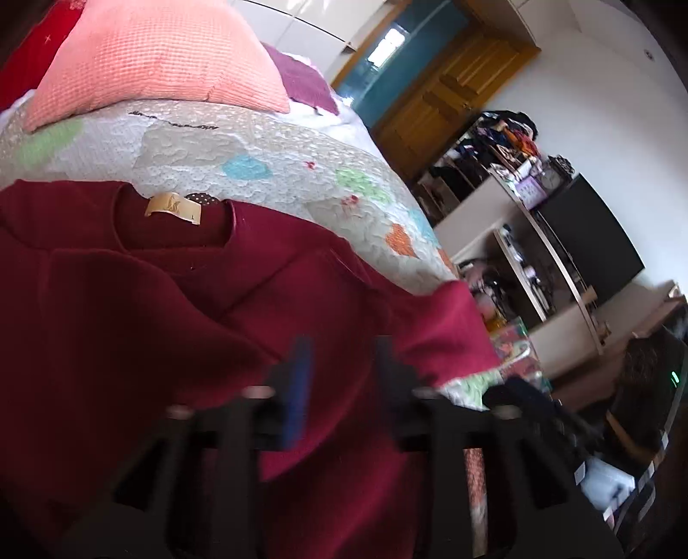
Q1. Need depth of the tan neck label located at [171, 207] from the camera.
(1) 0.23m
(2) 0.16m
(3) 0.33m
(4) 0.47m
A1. 2

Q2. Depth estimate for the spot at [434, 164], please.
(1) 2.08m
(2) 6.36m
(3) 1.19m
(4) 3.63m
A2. 1

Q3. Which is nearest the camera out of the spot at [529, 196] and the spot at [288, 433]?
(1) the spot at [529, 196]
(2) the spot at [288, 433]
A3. 2

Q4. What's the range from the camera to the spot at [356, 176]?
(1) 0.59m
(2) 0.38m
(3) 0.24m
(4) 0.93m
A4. 2

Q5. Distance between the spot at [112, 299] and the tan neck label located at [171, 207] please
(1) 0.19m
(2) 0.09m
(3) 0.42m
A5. 2

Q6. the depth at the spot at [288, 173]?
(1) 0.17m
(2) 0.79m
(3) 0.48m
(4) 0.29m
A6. 4

